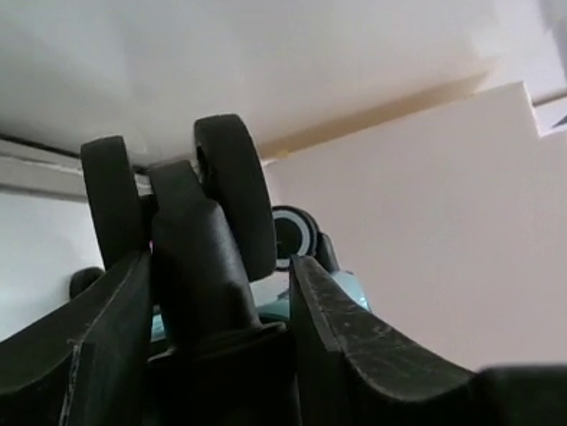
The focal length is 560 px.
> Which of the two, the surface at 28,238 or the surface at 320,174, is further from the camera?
surface at 320,174
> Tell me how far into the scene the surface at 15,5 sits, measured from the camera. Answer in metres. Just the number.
0.276
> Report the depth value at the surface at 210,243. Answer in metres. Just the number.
0.138
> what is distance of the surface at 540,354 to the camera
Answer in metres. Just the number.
0.781
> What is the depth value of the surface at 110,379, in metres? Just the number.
0.088
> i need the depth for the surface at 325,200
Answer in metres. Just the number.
0.850
